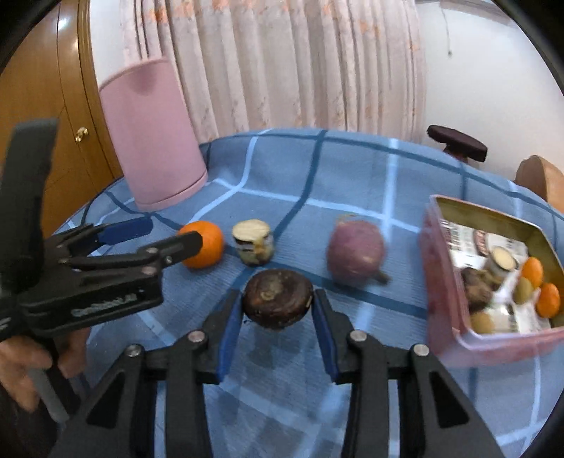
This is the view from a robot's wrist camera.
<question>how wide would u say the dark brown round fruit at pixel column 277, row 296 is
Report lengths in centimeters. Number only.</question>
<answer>3.5</answer>
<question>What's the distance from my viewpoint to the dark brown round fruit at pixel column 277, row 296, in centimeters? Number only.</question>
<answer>10.8</answer>
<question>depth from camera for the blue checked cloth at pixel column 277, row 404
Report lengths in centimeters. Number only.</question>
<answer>10.3</answer>
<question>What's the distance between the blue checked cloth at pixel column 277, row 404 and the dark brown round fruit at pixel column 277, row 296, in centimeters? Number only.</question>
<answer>7.0</answer>
